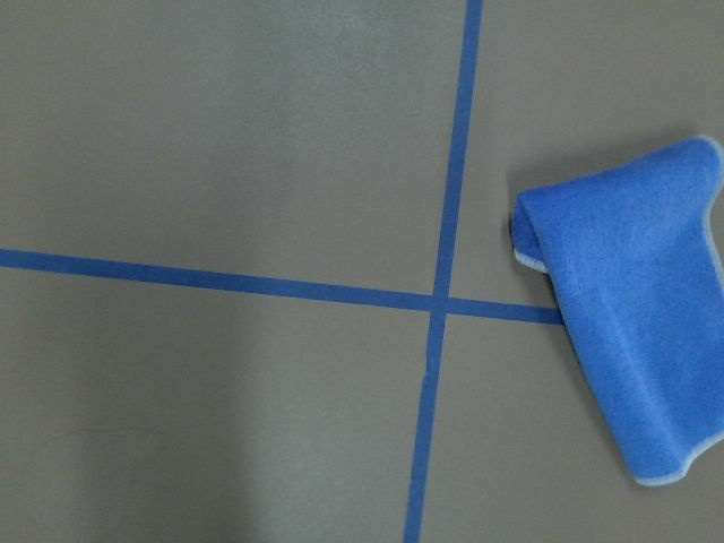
What is the distance between the surface at x=603, y=519 and the surface at x=459, y=112, measured point to point?
[A] 27.8 centimeters [B] 44.4 centimeters [C] 17.4 centimeters
A
What's the depth of the surface at x=206, y=304 in this frame?
[A] 17.6 centimeters [B] 54.2 centimeters [C] 30.9 centimeters [D] 95.0 centimeters
C
The surface at x=603, y=519 — depth?
[A] 33.9 centimeters [B] 67.9 centimeters
A
is the surface at x=669, y=369 further away than 20 centimeters from cam
[A] No [B] Yes
B
Estimate the distance from the camera to the surface at x=177, y=315.
[A] 16.9 centimeters [B] 30.7 centimeters
B
What's the straight distance from the surface at x=387, y=370 over to the surface at x=669, y=369?
[A] 18.4 centimeters [B] 75.7 centimeters [C] 153.5 centimeters [D] 37.3 centimeters
A
Not the pixel distance, the real one: how far is the surface at x=177, y=315 from the surface at x=29, y=181?
[A] 17.5 centimeters [B] 11.2 centimeters
B
What's the z-distance of the surface at x=387, y=370 from the camera?
[A] 32.1 centimeters [B] 49.8 centimeters
A
